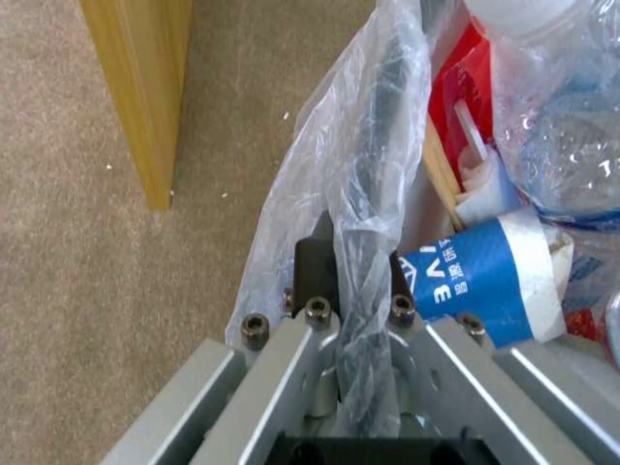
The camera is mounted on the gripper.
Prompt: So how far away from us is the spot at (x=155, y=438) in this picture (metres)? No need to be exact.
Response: About 0.06 metres.

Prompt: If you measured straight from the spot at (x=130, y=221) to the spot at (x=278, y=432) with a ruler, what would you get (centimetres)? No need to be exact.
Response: ~42 centimetres

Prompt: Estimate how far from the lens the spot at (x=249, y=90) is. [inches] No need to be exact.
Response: Its depth is about 21 inches.

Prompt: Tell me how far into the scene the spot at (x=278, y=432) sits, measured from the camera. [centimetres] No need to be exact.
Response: That's 7 centimetres.

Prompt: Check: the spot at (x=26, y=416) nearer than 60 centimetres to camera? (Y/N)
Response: Y

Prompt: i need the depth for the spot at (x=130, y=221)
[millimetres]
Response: Depth: 416 millimetres.

